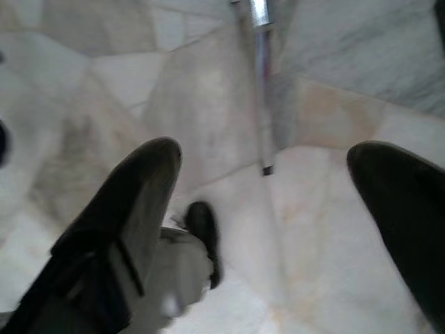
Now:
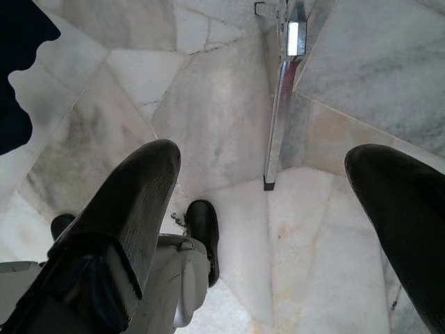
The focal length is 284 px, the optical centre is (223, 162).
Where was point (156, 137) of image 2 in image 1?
[150, 137]
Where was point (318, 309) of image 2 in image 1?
[333, 287]
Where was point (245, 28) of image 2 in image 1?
[221, 18]
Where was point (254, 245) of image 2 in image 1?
[261, 231]
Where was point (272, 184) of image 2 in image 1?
[270, 167]
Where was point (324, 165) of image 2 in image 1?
[319, 141]
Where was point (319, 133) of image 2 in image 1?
[309, 110]
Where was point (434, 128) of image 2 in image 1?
[424, 88]
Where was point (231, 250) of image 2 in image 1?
[238, 239]
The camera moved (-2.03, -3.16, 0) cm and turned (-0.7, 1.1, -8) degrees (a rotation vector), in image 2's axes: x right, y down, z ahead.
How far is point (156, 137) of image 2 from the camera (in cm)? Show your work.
Match in image 1: (150, 137)
Lens distortion: small
Without the rotation = (150, 137) rotated by (0.7, -1.1, 8) degrees = (149, 123)
Parallax in y = 123 - 137 = -14 px
Pixels from centre = 123 - 162 = -39 px
Depth = (focal length * move down - pixels from centre * move ahead) / parallax = (284 * (-3.16) - (-39) * 0) / (-14) = (-897.44 - 0) / (-14) = -897.44 / (-14) = 64.1 cm
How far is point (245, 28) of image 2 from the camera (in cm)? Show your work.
Match in image 1: (221, 18)
Lens distortion: small
Without the rotation = (221, 18) rotated by (0.7, -1.1, 8) degrees = (236, 14)
Parallax in y = 14 - 28 = -14 px
Pixels from centre = 14 - 162 = -148 px
Depth = (focal length * move down - pixels from centre * move ahead) / parallax = (284 * (-3.16) - (-148) * 0) / (-14) = (-897.44 - 0) / (-14) = -897.44 / (-14) = 64.1 cm
